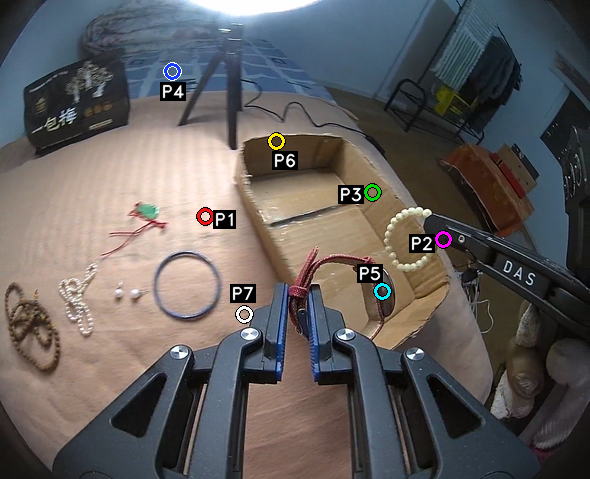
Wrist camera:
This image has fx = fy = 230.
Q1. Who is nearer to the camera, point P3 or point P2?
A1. point P2

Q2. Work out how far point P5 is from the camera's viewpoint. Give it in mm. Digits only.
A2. 116

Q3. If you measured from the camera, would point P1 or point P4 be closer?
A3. point P1

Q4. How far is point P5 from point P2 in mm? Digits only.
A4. 72

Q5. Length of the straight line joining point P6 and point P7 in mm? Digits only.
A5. 204

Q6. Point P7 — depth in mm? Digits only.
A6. 202

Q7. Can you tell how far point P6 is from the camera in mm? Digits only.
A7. 267

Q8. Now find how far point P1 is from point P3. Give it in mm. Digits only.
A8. 219

